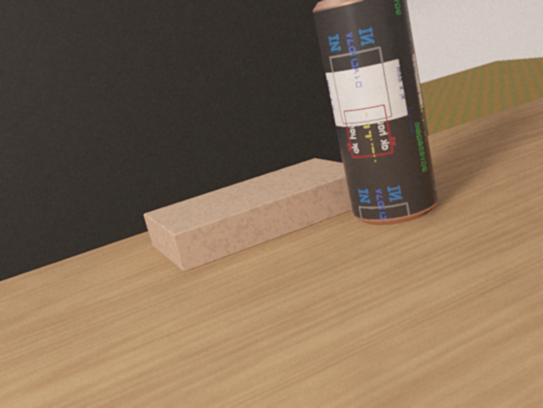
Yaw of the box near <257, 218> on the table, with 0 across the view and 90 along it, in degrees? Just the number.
25
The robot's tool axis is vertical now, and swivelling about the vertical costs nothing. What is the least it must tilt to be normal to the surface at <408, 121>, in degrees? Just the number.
90
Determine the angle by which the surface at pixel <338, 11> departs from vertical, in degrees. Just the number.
0
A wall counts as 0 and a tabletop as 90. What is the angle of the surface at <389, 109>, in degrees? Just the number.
0
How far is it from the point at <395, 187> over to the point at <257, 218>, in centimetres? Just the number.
8.7
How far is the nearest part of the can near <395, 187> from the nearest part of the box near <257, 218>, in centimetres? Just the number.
0.5
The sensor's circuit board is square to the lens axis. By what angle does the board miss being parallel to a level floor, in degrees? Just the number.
75
